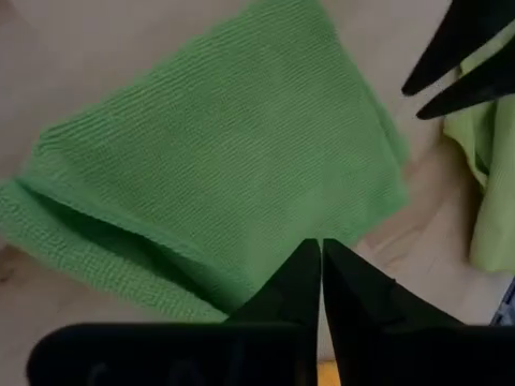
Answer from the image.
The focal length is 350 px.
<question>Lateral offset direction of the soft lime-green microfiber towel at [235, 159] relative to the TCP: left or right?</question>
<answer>Left.</answer>
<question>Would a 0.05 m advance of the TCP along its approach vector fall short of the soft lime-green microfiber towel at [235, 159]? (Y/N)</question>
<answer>Y.</answer>
